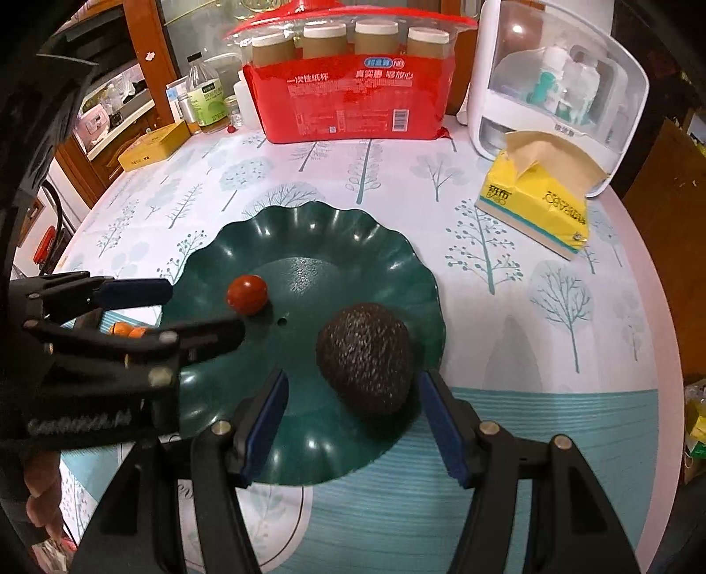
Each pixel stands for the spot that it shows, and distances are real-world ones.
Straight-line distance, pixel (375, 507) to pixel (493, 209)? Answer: ~0.310 metres.
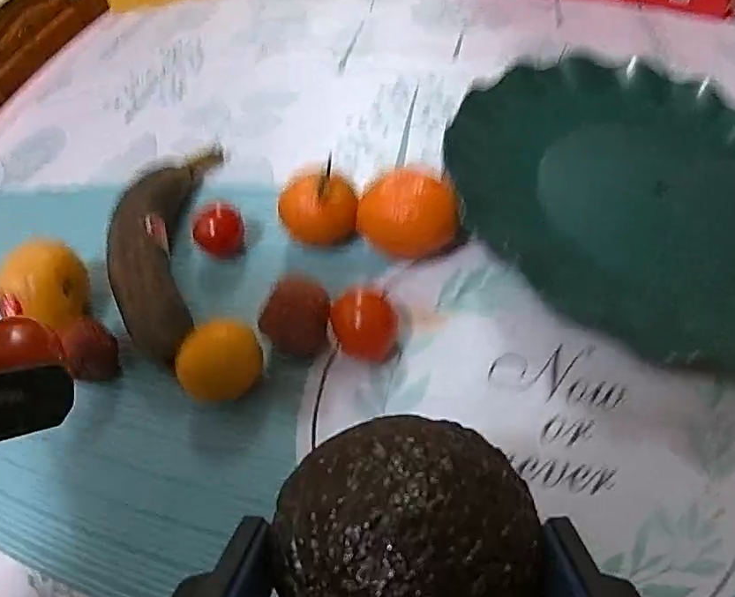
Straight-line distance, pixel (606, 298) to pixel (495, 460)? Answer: ~0.143 metres.
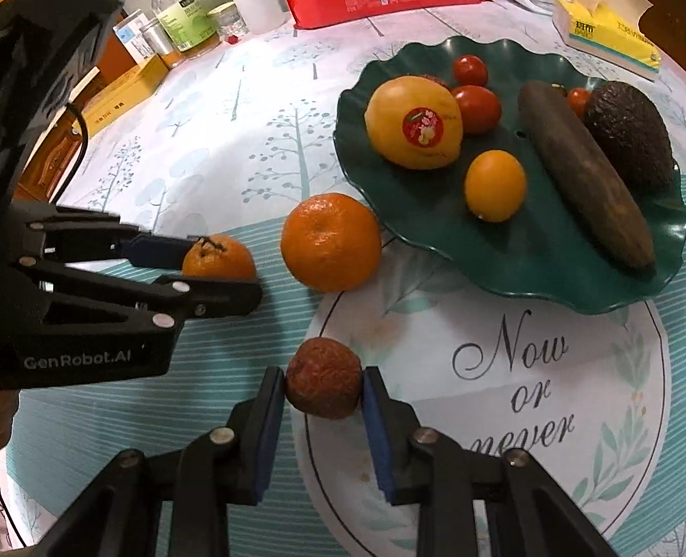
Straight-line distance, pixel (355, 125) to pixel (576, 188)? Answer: ~0.131 metres.
